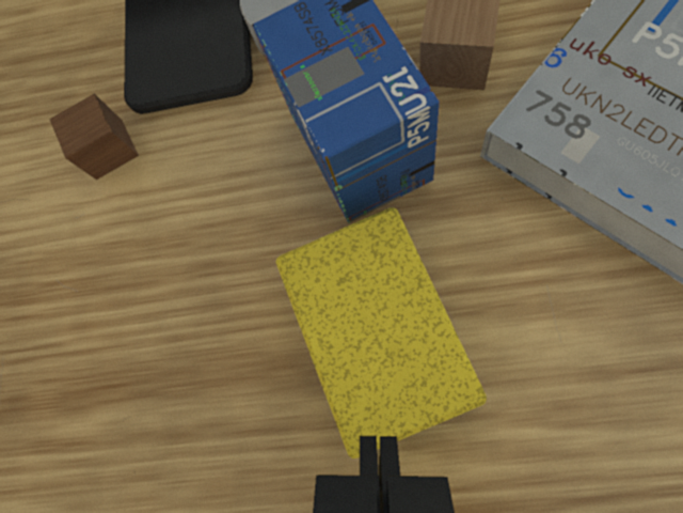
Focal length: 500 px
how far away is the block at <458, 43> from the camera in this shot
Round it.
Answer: 9 inches
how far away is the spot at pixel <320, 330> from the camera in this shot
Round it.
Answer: 8 inches
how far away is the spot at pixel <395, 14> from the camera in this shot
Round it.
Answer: 11 inches
